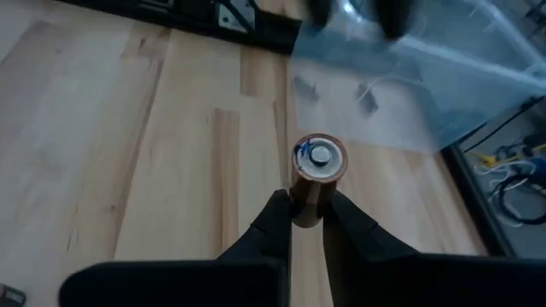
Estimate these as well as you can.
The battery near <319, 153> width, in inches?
Maybe 0.5 inches.
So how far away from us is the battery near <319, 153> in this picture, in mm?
Maybe 82 millimeters.
